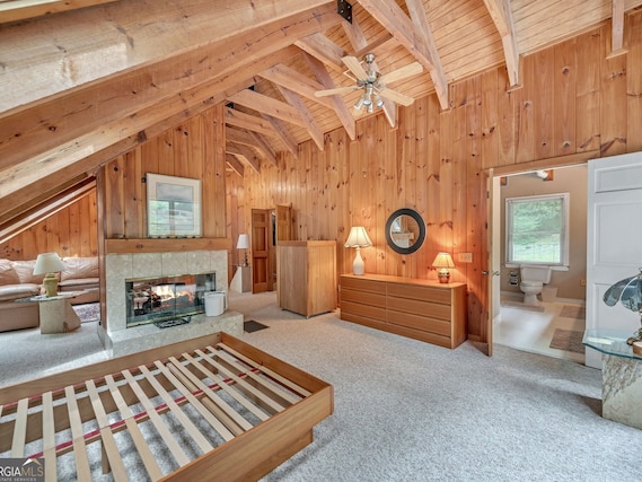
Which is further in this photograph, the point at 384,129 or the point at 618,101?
the point at 384,129

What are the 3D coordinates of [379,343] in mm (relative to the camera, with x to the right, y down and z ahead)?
(744, 1284, 3460)

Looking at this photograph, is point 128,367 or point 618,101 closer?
point 128,367

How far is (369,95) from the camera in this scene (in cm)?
289

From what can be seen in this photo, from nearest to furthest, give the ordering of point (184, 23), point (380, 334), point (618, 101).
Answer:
point (184, 23) → point (618, 101) → point (380, 334)

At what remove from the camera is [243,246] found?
7.14 meters

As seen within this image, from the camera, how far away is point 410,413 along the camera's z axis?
2.06 metres

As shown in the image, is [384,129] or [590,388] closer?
[590,388]

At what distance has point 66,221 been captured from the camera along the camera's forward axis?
6.12 metres

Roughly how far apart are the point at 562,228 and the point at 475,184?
10.8ft

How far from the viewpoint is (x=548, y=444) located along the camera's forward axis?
171cm

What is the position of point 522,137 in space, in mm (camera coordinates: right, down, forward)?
(2345, -1203, 3118)

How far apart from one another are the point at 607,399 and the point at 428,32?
377 cm

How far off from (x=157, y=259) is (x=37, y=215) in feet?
10.6

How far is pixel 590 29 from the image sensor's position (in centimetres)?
268

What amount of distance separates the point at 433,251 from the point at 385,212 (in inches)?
39.7

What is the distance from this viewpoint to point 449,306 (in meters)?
3.26

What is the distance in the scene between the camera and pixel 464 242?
11.8ft

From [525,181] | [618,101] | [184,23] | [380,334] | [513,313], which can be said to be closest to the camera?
[184,23]

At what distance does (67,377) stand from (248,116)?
464cm

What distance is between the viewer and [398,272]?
433cm

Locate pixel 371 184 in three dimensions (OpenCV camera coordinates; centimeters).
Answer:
(87, -95, 467)

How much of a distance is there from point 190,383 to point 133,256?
2.05m
